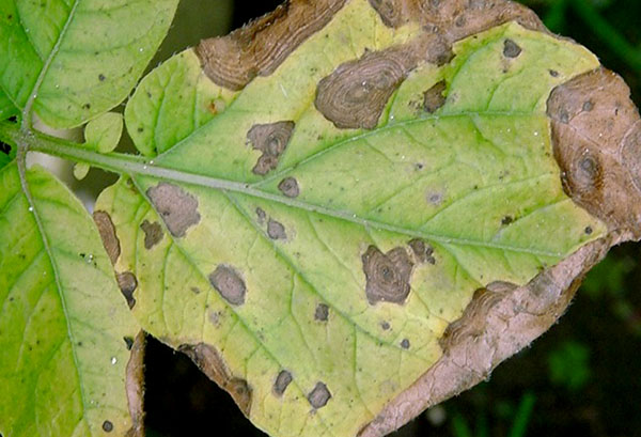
- Among the leaf midrib at (241, 189) and the brown leaf spot at (363, 88), which one is larger lengthwise?
- the leaf midrib
- Judging by the image, how wide do you think the brown leaf spot at (363, 88) is? (in millimetres)
- 8 mm
- For the log: distance between the leaf midrib at (241, 189) and the brown leaf spot at (363, 88)? (in millimetres)
- 22 mm
